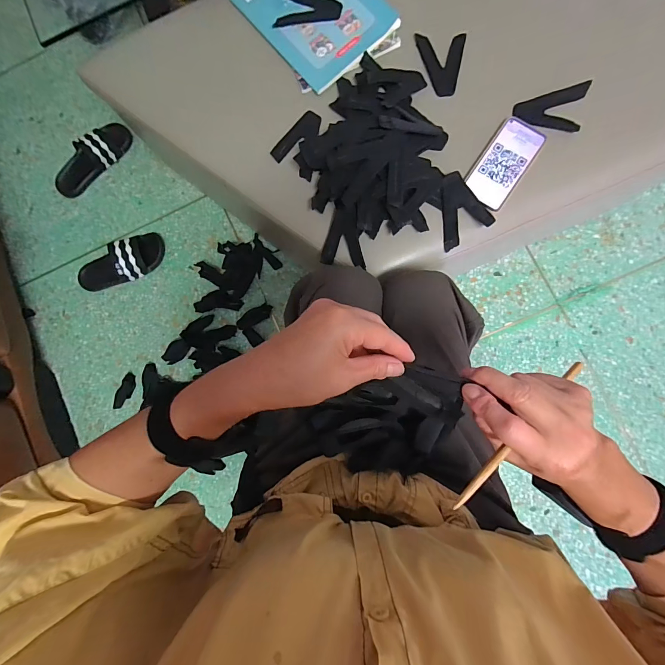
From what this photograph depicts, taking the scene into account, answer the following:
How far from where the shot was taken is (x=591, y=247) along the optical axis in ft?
2.898

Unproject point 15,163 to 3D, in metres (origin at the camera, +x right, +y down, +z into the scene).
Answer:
(-0.921, -0.492, 0.977)

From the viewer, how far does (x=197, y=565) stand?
0.325 metres

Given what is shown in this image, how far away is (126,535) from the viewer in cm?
23.2

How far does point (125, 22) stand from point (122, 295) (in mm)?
837

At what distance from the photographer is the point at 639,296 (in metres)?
0.863

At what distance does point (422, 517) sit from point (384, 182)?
1.497ft

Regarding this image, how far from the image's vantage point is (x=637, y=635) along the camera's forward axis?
27.1cm

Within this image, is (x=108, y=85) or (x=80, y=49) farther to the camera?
(x=80, y=49)

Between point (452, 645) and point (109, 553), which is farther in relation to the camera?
point (109, 553)

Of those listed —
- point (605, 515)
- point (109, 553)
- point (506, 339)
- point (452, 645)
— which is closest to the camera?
point (452, 645)

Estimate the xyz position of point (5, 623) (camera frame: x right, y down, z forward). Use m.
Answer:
(-0.172, 0.153, 0.177)

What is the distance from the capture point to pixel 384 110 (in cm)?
52.9

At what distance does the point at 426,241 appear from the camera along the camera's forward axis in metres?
0.552

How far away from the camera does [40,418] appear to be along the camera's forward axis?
0.828m

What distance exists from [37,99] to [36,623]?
139.3 cm

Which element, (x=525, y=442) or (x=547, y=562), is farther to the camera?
(x=547, y=562)

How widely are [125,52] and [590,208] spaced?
3.564ft

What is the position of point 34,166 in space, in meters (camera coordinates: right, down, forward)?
(-0.871, -0.485, 0.983)

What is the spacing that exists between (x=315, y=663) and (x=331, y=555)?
2.88 inches

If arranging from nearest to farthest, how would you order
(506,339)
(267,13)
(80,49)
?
(267,13)
(506,339)
(80,49)

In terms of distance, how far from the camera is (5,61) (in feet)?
3.419

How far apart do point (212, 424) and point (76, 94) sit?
1.323 metres
